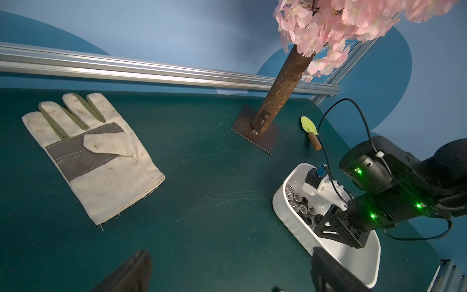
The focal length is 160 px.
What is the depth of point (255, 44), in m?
0.44
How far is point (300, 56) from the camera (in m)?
0.32
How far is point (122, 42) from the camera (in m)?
0.33
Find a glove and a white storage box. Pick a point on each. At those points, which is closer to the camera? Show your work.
Glove: pixel (96, 151), depth ≈ 29.5 cm
White storage box: pixel (360, 260), depth ≈ 36.5 cm
Comparison: 29.5 < 36.5
Answer: glove
